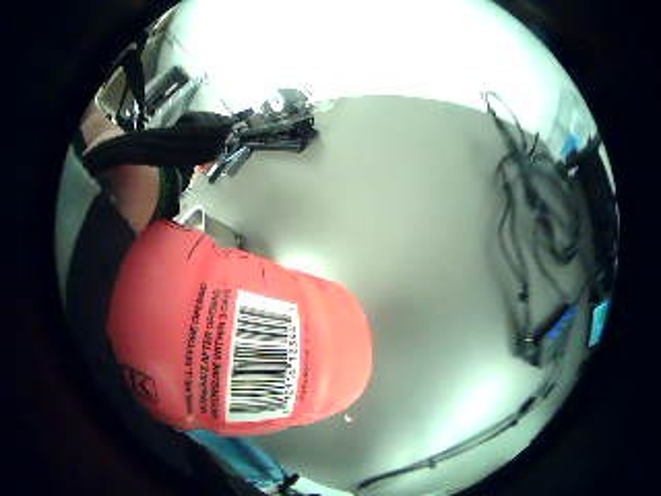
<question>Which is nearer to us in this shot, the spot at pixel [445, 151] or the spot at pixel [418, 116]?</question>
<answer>I'd say the spot at pixel [445, 151].</answer>
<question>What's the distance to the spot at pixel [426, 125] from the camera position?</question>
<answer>That's 19.8 cm.</answer>
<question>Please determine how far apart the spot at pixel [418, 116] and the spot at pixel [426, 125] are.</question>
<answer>Around 3.2 cm, point to point.</answer>
